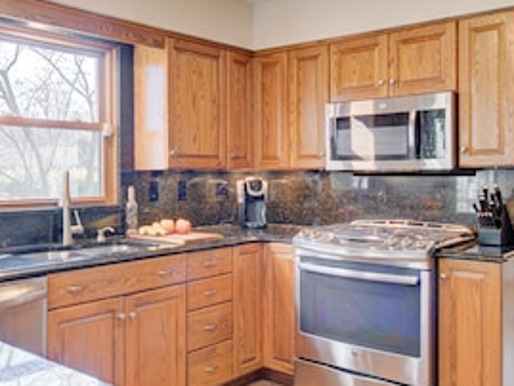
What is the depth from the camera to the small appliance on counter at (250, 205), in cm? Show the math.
Edges: (251, 175), (251, 229)
Real span across the line of sight ≈ 38.5 cm
Span in pixels = 229 − 175 = 54 px
Focal length ≈ 560 px
Depth = focal length × real span ÷ span in pixels = 560 × 38.5 ÷ 54 = 399.3 cm
